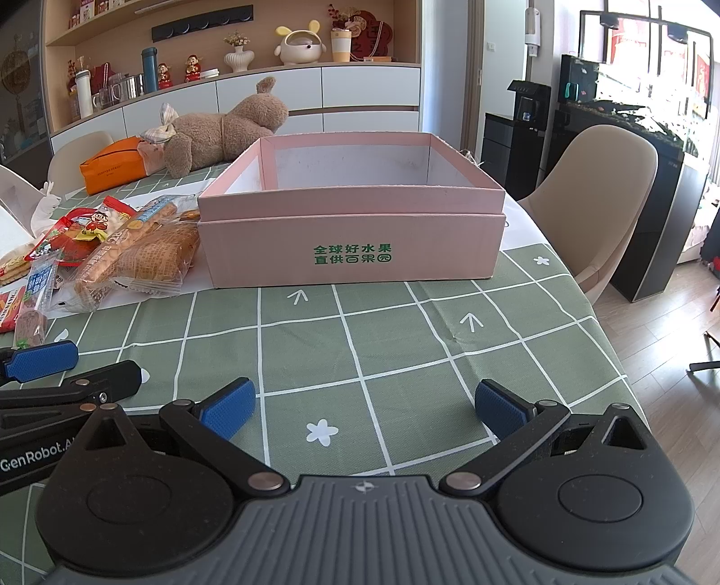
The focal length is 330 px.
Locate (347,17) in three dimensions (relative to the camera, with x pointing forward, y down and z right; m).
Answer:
(1.116, -1.308, -0.075)

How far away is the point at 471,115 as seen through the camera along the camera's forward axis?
259.3cm

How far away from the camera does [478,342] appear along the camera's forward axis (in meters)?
0.181

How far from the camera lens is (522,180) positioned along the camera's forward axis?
1937 millimetres

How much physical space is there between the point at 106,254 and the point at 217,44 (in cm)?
146.4

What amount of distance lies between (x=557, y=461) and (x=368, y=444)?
9.1 cm

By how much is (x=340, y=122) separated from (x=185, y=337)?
1277 mm

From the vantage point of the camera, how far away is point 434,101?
259.7 cm

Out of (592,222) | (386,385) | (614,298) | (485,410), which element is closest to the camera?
(485,410)

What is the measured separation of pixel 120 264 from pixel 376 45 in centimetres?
160.1

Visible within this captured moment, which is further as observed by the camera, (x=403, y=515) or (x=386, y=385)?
(x=386, y=385)

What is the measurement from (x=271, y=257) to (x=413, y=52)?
1.391 meters

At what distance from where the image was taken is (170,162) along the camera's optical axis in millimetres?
444

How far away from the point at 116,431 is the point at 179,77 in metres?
1.650

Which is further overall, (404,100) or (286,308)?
(404,100)

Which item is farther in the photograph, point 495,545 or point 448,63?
point 448,63

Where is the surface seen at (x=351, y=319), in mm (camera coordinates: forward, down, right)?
(197, 9, -8)

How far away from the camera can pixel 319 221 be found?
0.631 ft

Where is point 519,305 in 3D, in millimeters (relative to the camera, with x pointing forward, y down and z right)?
(206, 1, 102)

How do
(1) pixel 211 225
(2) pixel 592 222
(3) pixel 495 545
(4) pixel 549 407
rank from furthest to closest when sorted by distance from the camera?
1. (2) pixel 592 222
2. (1) pixel 211 225
3. (4) pixel 549 407
4. (3) pixel 495 545

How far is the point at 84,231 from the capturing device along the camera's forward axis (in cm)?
24.0

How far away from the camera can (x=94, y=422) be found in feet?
0.202

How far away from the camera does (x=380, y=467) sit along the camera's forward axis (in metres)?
0.126
